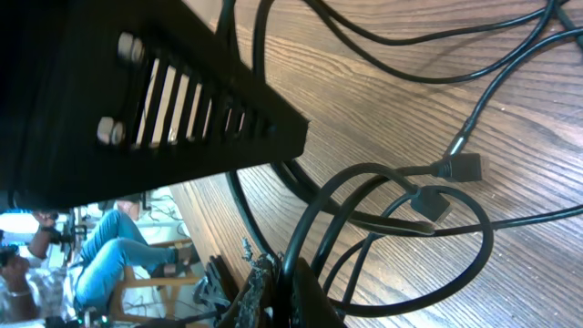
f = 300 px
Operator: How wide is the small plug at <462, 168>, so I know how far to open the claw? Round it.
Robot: Just about 2 cm.
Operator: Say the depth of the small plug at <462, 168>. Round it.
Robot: I'd say 22 cm.
